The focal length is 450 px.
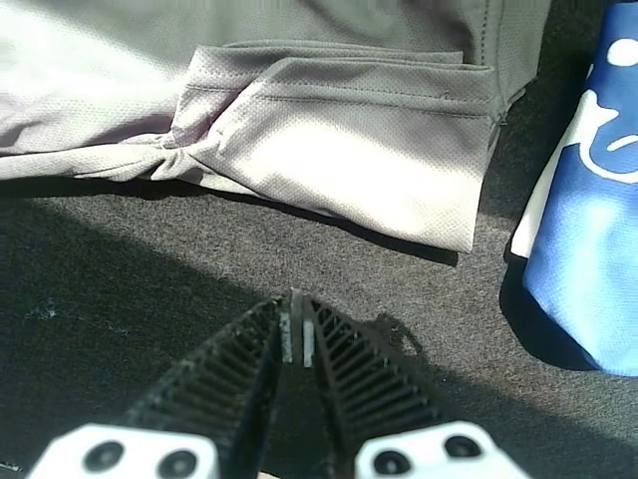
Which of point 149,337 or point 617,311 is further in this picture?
point 149,337

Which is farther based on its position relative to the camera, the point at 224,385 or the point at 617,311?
the point at 617,311

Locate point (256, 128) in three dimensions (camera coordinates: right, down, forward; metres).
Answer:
(-0.027, -0.049, 0.208)

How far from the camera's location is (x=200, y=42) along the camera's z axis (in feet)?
0.688

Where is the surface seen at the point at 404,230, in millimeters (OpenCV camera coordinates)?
(43, -2, 220)

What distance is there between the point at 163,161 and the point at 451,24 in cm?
14.6

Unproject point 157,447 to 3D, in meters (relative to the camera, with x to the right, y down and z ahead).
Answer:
(-0.026, 0.035, 0.074)

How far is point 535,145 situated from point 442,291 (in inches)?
3.47

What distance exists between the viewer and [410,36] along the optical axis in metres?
0.206

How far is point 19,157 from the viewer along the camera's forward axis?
218mm

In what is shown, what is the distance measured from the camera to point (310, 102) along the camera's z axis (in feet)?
0.675

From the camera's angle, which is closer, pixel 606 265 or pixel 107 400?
pixel 606 265

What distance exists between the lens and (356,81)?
0.673ft

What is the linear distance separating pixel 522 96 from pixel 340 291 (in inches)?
5.23

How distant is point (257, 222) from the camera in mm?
238

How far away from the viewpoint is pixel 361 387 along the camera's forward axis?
95 millimetres

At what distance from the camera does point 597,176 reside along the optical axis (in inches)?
7.24

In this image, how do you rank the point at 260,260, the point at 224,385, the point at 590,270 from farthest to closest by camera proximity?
1. the point at 260,260
2. the point at 590,270
3. the point at 224,385

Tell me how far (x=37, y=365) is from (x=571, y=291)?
284 mm

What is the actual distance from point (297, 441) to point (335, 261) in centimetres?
12.1

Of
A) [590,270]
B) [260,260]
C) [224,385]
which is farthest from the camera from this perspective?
[260,260]

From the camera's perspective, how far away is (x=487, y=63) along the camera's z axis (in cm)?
20.3

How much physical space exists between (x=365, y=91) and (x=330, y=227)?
2.77 inches
